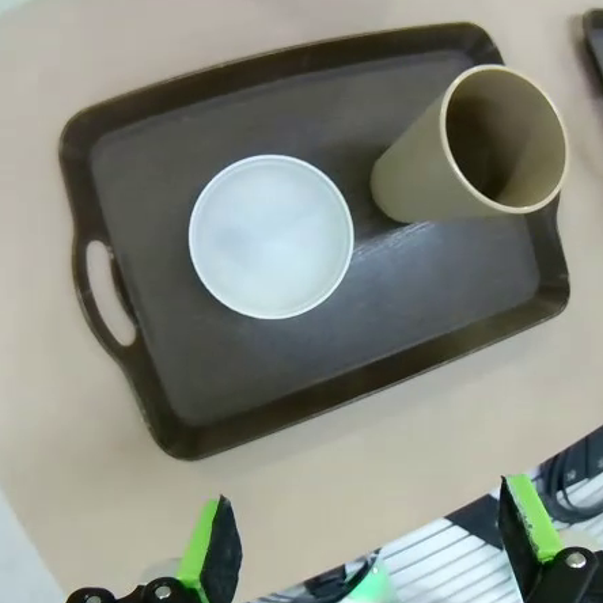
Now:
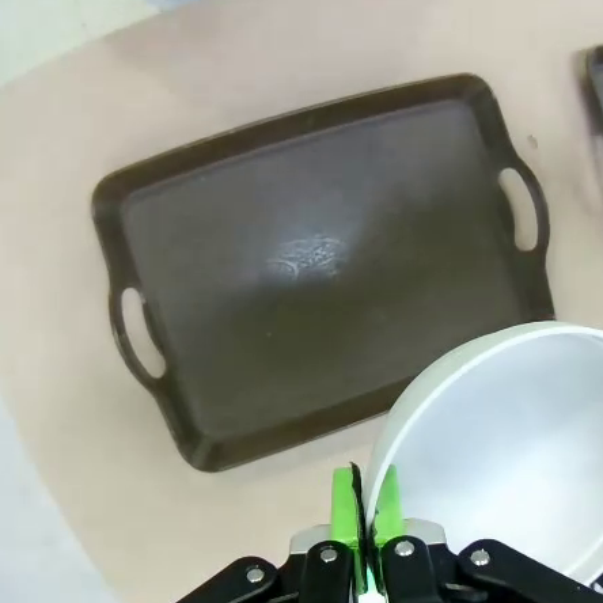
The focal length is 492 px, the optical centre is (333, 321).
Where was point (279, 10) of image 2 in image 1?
out of view
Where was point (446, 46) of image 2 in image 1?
[443, 0]
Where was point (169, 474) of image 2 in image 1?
[140, 466]
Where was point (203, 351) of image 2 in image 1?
[180, 315]
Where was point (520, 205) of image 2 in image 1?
hidden
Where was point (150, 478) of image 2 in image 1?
[117, 471]
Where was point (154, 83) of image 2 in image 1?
[134, 19]
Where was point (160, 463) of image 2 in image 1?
[130, 453]
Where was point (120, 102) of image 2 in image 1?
[96, 38]
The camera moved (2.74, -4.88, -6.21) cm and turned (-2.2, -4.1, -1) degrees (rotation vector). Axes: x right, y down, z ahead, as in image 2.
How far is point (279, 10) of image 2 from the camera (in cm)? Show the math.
Same point in image 1: out of view, so can't triangulate
Depth ~ 41.3 cm
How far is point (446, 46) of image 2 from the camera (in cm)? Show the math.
Same point in image 1: (443, 0)
Lens distortion: too large to triangulate
Depth ~ 46.1 cm
